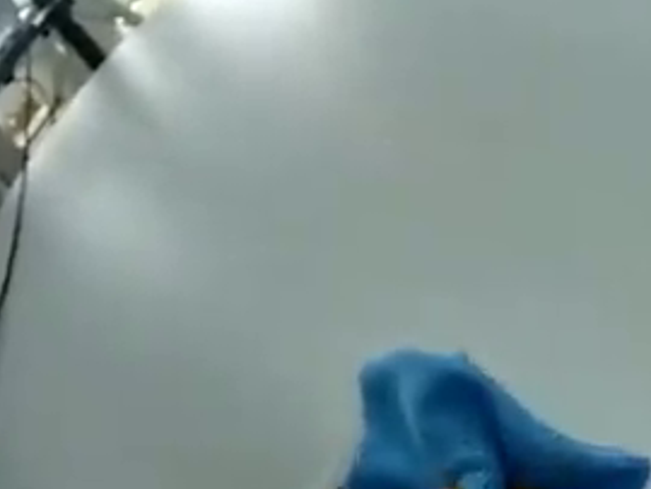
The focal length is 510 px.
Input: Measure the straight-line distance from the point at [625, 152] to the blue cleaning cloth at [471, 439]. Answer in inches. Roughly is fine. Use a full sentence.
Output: The actual distance between the point at [625, 152] and the blue cleaning cloth at [471, 439] is close to 5 inches.
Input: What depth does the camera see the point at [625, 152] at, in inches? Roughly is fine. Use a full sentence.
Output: The distance from the camera to the point at [625, 152] is 6 inches.
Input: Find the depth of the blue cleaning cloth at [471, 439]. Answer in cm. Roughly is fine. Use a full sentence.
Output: The estimated depth of the blue cleaning cloth at [471, 439] from the camera is 10 centimeters.
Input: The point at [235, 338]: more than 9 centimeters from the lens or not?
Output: Yes
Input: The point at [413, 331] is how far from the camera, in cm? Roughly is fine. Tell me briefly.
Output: The point at [413, 331] sits 17 centimeters from the camera.
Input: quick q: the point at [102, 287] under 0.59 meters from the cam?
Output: Yes
